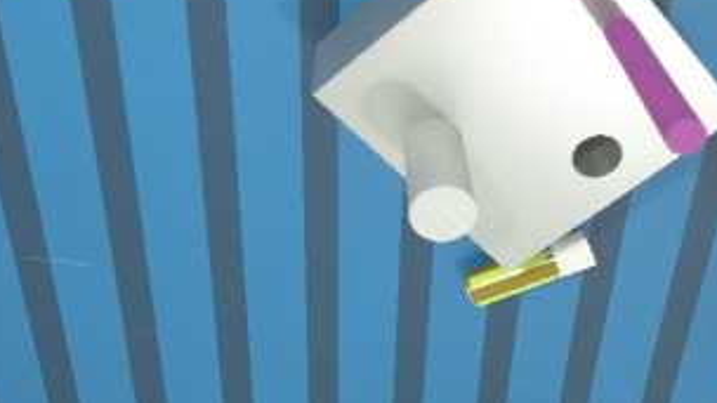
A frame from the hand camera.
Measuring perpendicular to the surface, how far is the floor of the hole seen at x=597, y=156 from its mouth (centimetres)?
2
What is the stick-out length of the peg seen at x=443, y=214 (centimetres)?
4
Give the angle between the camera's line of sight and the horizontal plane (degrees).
54
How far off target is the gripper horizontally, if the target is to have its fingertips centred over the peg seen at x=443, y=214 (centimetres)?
5
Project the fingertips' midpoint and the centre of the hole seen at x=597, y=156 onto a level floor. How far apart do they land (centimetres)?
9
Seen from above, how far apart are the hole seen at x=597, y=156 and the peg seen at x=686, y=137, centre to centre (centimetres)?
4
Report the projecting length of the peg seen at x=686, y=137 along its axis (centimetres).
6
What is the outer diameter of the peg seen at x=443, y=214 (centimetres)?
2
